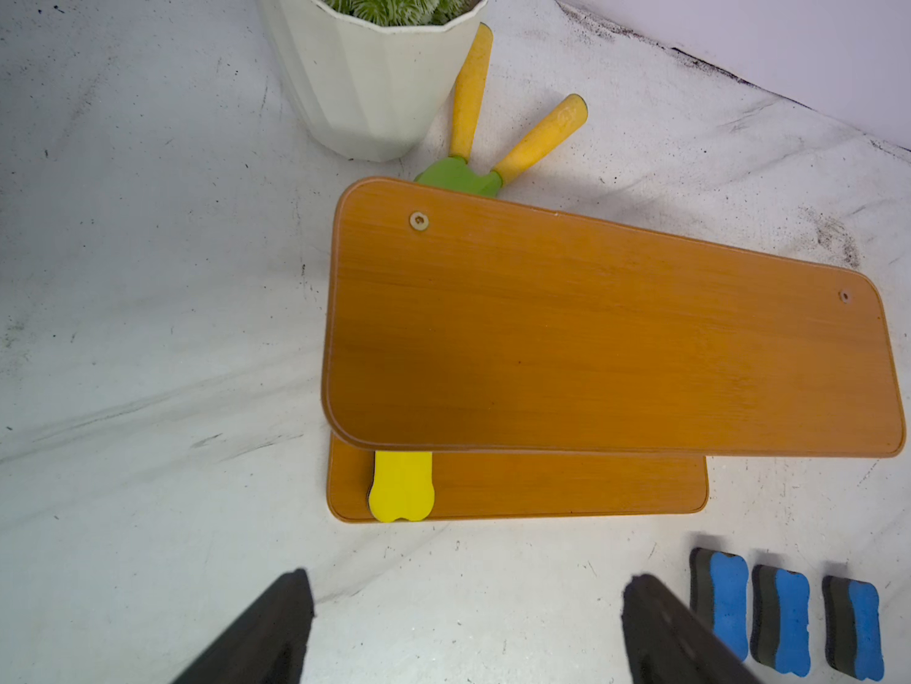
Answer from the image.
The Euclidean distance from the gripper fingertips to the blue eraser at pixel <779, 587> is 359 mm.
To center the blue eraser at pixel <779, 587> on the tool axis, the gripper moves 245 mm right and 210 mm down.
